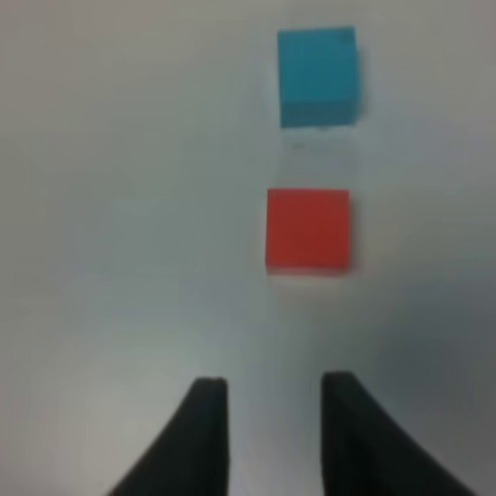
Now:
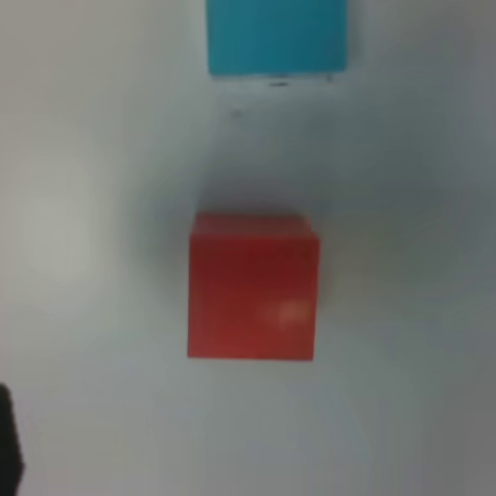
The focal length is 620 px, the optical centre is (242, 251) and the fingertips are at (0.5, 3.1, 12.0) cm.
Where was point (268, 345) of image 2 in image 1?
[317, 254]
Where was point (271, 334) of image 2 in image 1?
[319, 246]
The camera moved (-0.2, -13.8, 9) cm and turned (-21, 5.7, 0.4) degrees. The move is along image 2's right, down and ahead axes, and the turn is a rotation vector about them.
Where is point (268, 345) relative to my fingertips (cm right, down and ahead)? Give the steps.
Match in image 1: (317, 254)
Lens distortion: small
With the camera's turn undone = (317, 254) rotated by (21, -5.7, -0.4) degrees = (256, 17)
Parallax in y = 17 - 345 = -328 px
Pixels from centre = 17 - 251 = -234 px
Depth = (focal length * move down - pixels from centre * move ahead) / parallax = (620 * (-13.8) - (-234) * 9) / (-328) = (-8556 - (-2106)) / (-328) = -6450 / (-328) = 19.7 cm
Right of the camera = (x - centre x) * depth / focal length = (268 - 242) * 19.7 / 620 = 0.8 cm
Down from the camera = (y - centre y) * depth / focal length = (345 - 251) * 19.7 / 620 = 3.0 cm
Offset = (right, down, depth) - fingertips = (0.8, 3.0, 19.7) - (0.5, 3.1, 12.0) = (0.3, -0.1, 7.7) cm
Between the fingers? no
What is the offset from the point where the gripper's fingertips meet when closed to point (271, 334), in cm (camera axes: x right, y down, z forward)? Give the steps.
Match in image 1: (319, 246)
Lens distortion: small
With the camera's turn undone = (319, 246) rotated by (21, -5.7, -0.4) degrees = (259, 8)
Parallax in y = 8 - 334 = -326 px
Pixels from centre = 8 - 251 = -243 px
Depth = (focal length * move down - pixels from centre * move ahead) / parallax = (620 * (-13.8) - (-243) * 9) / (-326) = (-8556 - (-2187)) / (-326) = -6369 / (-326) = 19.5 cm
Right of the camera = (x - centre x) * depth / focal length = (271 - 242) * 19.5 / 620 = 0.9 cm
Down from the camera = (y - centre y) * depth / focal length = (334 - 251) * 19.5 / 620 = 2.6 cm
Offset = (right, down, depth) - fingertips = (0.9, 2.6, 19.5) - (0.5, 3.1, 12.0) = (0.4, -0.5, 7.5) cm
Between the fingers? no
